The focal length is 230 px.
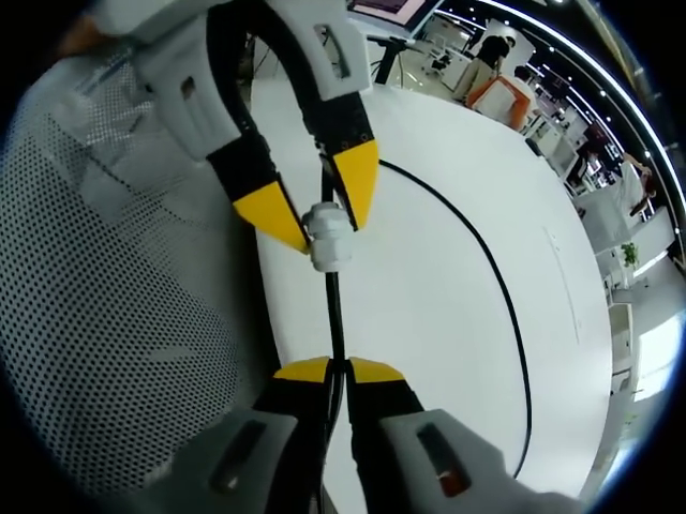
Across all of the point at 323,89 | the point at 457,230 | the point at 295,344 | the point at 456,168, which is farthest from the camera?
the point at 456,168

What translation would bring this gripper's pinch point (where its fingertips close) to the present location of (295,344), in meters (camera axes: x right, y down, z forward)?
(-0.042, 0.006, 0.044)

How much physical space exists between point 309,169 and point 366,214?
6.59 inches

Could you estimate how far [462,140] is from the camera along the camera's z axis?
15.22 inches

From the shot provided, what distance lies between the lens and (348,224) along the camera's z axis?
4.11 inches

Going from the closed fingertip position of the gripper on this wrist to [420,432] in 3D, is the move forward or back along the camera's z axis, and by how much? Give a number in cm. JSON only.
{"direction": "back", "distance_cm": 7.6}

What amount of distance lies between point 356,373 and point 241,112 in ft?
0.384

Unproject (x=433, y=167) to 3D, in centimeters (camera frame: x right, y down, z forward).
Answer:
(13.8, -14.1, 30.6)

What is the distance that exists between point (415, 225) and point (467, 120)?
481 mm

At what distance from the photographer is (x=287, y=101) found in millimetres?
300

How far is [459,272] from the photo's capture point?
238 mm

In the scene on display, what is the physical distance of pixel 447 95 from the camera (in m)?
2.761

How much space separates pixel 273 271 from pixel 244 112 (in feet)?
0.465

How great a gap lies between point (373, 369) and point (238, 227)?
0.590 feet

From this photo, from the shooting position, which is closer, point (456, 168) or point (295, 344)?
point (295, 344)

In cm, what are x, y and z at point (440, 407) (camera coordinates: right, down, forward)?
(9.4, 14.4, 17.1)

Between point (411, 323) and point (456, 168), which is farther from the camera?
point (456, 168)

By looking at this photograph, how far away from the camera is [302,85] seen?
6.4 centimetres

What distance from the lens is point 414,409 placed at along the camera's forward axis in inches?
2.46

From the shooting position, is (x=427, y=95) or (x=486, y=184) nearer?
(x=486, y=184)

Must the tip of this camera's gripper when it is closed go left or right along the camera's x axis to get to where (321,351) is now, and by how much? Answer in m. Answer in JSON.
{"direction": "left", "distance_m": 0.022}

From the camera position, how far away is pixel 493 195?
0.330 metres

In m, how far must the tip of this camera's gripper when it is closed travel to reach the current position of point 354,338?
0.057

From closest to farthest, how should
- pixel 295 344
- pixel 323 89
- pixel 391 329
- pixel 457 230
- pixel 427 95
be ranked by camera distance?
1. pixel 323 89
2. pixel 295 344
3. pixel 391 329
4. pixel 457 230
5. pixel 427 95

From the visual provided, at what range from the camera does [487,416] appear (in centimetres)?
17.4

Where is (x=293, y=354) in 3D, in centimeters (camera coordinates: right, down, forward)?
(-4.0, 7.6, 16.5)

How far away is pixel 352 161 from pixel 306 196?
0.149 m
